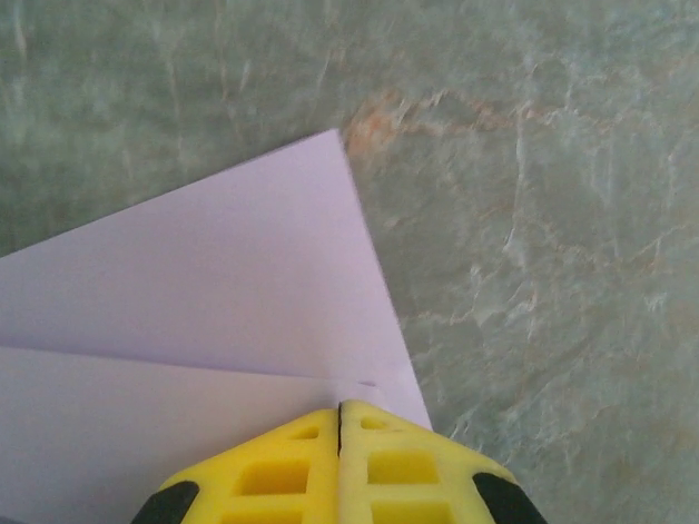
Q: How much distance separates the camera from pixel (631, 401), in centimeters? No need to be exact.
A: 21 cm.
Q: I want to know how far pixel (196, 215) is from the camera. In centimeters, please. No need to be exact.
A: 7 cm.
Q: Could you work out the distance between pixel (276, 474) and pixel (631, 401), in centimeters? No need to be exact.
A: 20 cm.
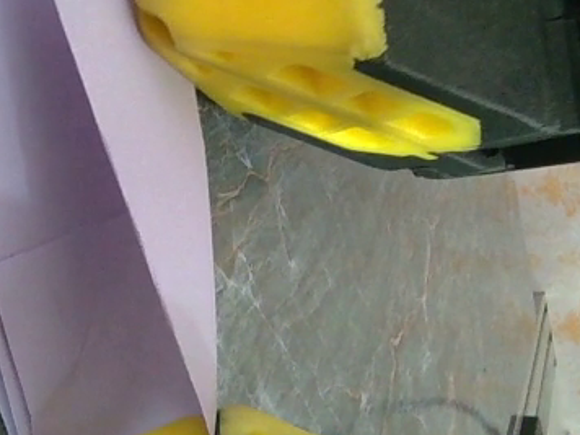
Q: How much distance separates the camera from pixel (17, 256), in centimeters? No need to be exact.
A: 9 cm.
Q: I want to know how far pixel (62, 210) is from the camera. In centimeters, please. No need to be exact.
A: 9 cm.
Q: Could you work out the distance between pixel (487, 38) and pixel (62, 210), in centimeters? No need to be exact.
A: 7 cm.
